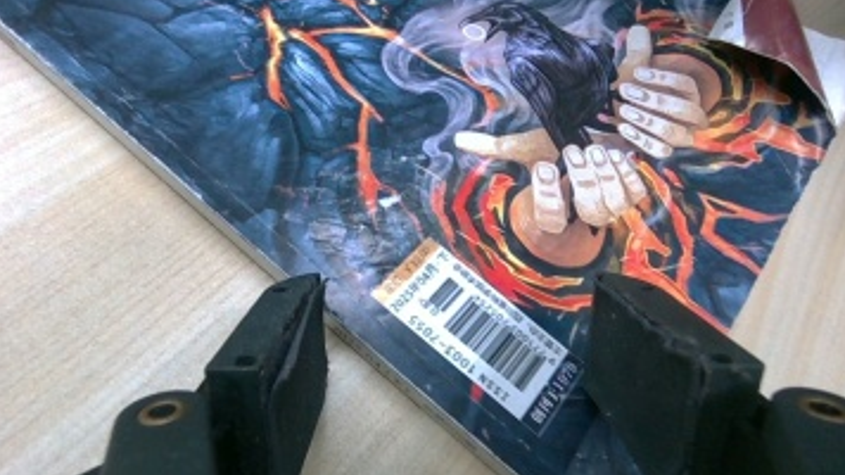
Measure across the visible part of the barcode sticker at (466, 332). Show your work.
Actual size: about 1.6 cm
Endpoints: (446, 357), (498, 295)
Size in the image = sqrt((498 - 446)^2 + (357 - 295)^2) = 81 px
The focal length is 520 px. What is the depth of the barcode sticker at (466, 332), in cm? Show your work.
Distance from the camera = focal length * actual size / size in the image = 520 * 1.6 / 81 = 10.3 cm
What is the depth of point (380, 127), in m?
0.124
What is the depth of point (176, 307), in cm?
12.2
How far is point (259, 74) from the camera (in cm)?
12.6
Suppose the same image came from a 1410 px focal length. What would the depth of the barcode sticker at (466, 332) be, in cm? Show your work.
Distance from the camera = focal length * actual size / size in the image = 1410 * 1.6 / 81 = 27.9 cm
